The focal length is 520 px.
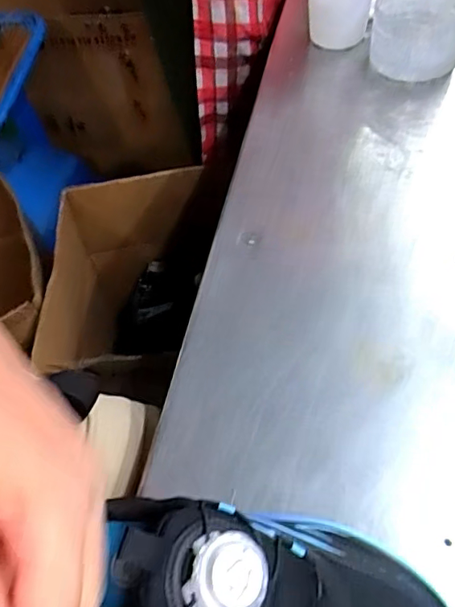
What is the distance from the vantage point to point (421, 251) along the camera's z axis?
419mm

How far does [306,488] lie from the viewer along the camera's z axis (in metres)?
0.324

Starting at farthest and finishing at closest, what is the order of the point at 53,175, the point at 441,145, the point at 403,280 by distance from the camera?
the point at 53,175 → the point at 441,145 → the point at 403,280

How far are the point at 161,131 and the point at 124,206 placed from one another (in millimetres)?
396

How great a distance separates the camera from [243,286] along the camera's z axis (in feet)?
1.385

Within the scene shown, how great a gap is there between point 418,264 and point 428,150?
0.144 metres

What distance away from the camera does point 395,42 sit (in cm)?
51.8

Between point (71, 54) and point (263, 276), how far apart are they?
0.961m

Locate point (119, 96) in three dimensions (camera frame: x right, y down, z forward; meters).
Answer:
(-0.246, -0.471, 1.162)

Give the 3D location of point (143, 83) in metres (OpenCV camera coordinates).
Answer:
(-0.183, -0.479, 1.108)

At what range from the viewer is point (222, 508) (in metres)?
0.244

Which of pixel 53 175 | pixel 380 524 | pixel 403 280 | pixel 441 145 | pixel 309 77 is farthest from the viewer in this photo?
pixel 53 175

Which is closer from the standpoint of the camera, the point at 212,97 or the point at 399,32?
the point at 399,32

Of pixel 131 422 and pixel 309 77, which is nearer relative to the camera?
pixel 131 422

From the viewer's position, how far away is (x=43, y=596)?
159 millimetres

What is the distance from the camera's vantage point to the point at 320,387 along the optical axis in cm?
36.6

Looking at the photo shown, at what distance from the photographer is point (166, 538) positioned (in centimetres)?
21.7

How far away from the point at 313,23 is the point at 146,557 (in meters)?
0.575

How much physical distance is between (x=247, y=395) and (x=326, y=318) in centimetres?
8.8

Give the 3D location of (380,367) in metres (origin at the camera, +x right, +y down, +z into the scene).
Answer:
(0.109, 0.045, 0.370)

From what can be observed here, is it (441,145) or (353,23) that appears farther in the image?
(353,23)

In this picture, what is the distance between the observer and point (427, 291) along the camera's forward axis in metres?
0.401

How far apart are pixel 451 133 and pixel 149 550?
467 millimetres
